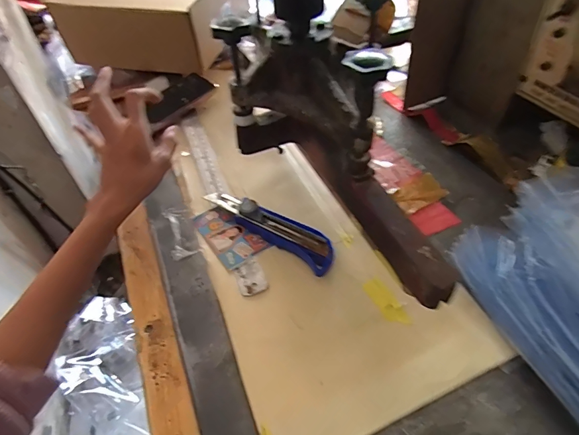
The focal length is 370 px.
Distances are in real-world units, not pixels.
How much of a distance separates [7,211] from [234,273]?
1.114m

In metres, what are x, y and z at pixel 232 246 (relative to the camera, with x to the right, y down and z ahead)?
(-0.061, 0.031, 0.401)

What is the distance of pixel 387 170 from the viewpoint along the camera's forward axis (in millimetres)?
472

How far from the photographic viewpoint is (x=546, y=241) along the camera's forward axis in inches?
11.86

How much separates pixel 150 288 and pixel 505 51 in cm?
49.9

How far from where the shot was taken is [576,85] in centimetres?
38.0

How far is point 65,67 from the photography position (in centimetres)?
68.8

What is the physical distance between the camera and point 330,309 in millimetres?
343

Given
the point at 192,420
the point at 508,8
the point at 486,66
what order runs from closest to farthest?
the point at 192,420
the point at 508,8
the point at 486,66

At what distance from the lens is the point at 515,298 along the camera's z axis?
0.308m

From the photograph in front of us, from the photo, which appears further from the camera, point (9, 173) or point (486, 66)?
point (9, 173)

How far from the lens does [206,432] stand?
28.5cm

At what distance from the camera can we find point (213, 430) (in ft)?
0.936

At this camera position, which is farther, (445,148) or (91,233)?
(445,148)

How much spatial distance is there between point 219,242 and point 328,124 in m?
0.174

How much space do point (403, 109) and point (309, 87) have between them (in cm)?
25.8

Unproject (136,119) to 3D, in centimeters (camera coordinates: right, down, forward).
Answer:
(-15.9, -10.2, 38.8)

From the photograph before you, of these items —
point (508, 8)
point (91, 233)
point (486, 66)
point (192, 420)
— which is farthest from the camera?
point (486, 66)

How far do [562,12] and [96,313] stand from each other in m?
1.433

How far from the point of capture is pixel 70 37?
613 mm

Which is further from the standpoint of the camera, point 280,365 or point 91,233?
point 91,233

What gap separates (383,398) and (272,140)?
0.273 meters

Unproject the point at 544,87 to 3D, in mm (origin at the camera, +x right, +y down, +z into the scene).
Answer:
(286, -146, 420)
